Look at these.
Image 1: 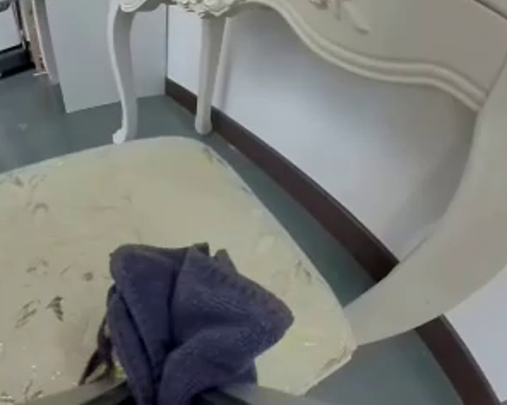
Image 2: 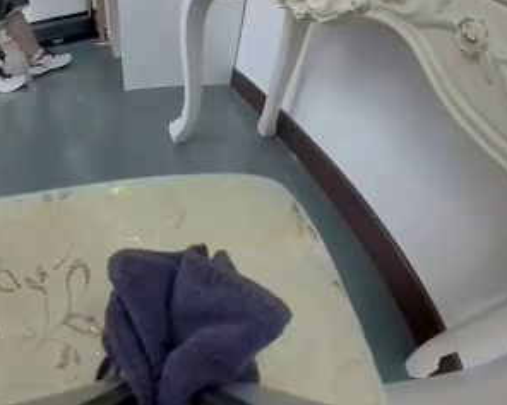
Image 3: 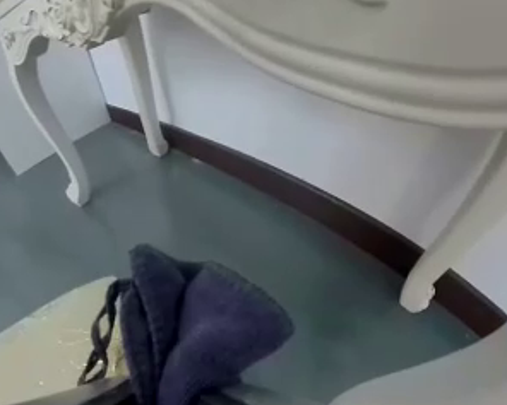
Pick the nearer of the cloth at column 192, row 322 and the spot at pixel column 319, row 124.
the cloth at column 192, row 322
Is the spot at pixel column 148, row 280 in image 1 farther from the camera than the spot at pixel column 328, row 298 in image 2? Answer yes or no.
no
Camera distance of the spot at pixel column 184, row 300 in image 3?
9.6 cm
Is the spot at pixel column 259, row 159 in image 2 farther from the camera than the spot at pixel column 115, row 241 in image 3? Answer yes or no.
yes
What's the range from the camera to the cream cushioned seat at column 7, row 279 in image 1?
9.5 cm
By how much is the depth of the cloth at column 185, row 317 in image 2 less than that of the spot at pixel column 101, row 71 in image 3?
95.9 cm
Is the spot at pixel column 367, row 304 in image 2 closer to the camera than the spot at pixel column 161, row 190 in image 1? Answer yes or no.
no
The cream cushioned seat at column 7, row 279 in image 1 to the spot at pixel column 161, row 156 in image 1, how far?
15.9 cm
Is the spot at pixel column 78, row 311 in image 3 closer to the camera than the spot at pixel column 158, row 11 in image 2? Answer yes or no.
yes
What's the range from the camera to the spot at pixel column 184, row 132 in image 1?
114.2 cm
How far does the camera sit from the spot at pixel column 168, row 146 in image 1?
23.6 cm
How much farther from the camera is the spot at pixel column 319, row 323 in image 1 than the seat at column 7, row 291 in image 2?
5.7 cm
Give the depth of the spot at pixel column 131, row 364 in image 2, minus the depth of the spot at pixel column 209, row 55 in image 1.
-85.4 cm
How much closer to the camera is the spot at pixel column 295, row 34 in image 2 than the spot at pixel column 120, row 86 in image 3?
19.7 cm
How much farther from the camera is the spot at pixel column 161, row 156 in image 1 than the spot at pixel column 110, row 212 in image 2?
7.1 cm
